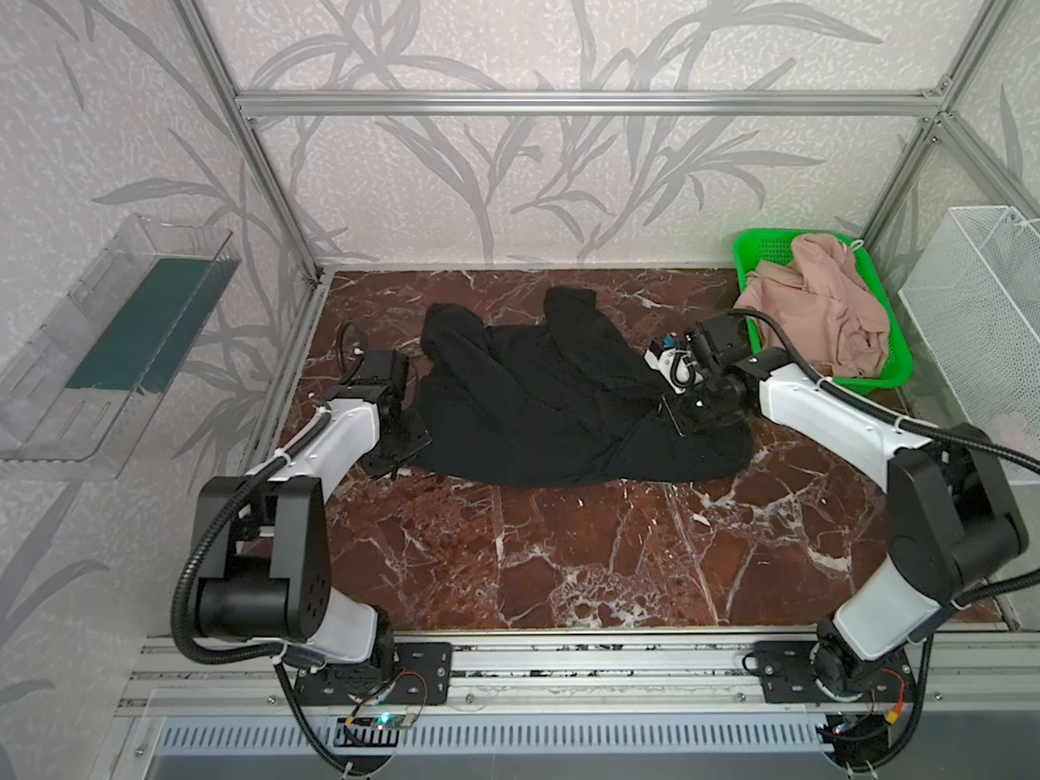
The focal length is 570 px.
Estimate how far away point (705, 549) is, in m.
0.860
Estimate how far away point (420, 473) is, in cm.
93.8
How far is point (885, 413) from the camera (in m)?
0.532
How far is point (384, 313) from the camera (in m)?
1.168
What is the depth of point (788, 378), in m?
0.624
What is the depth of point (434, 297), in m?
1.193
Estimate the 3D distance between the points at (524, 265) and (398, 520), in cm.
60.7
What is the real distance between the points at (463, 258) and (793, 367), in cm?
80.9
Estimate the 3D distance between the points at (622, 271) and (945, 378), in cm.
62.3
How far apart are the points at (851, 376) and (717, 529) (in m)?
0.357
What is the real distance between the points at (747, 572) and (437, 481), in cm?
49.7
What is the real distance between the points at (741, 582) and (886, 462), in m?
0.440
